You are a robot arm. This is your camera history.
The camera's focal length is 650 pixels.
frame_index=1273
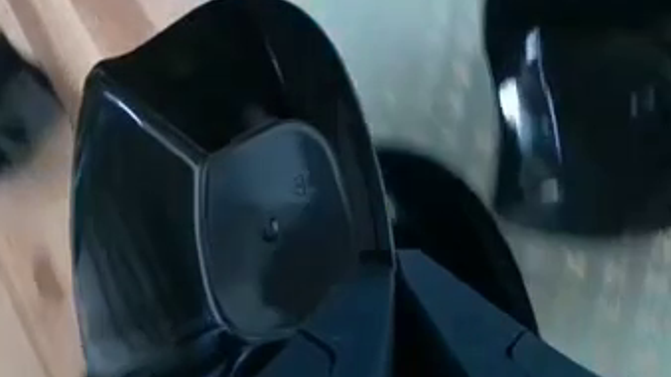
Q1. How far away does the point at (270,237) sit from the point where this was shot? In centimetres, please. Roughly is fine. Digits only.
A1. 14

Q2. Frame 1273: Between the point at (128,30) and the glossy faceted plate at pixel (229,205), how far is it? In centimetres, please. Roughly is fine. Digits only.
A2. 34

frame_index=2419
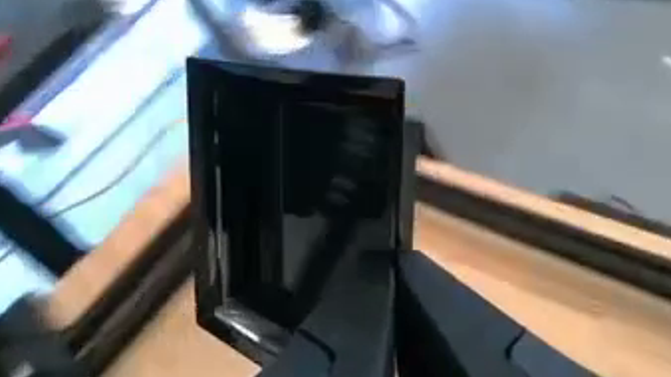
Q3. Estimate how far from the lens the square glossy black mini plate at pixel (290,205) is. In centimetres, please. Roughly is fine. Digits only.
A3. 12

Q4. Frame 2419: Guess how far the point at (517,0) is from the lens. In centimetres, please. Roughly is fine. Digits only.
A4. 222

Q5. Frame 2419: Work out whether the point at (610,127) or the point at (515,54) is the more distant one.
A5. point at (515,54)

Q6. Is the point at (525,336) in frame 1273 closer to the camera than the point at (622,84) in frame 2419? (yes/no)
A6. Yes

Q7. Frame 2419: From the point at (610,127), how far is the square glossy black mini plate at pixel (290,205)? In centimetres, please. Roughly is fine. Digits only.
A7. 171

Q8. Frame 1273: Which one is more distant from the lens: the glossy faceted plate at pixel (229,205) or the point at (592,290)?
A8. point at (592,290)

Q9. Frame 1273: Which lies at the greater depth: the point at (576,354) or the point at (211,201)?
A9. point at (576,354)

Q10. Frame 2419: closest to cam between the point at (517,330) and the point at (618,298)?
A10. point at (517,330)

